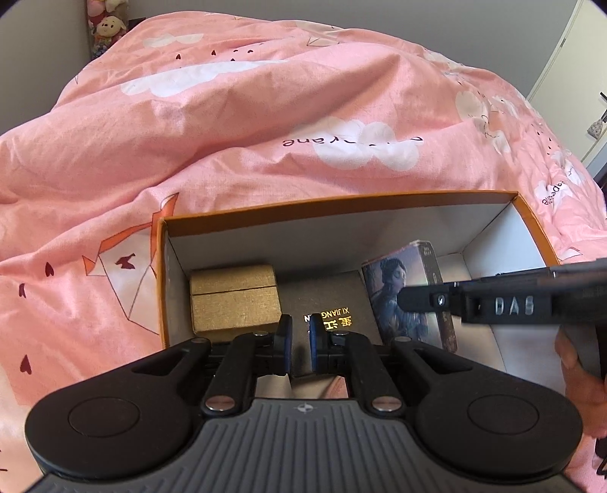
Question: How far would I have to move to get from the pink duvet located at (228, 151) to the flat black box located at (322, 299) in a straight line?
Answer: roughly 18.2 cm

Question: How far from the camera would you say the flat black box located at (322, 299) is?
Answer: Approximately 21.7 cm.

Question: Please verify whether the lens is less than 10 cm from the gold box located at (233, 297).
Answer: nope

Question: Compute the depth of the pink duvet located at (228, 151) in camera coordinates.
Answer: Maybe 27.8 cm.

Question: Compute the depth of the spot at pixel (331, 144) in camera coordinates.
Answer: The depth is 29.7 cm.

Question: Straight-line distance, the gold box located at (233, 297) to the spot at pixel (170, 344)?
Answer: Roughly 6.8 cm in a straight line.

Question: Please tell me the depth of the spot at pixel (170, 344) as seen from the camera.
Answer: The spot at pixel (170, 344) sits about 11.2 cm away.

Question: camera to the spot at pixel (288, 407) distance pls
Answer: The depth is 5.9 cm.

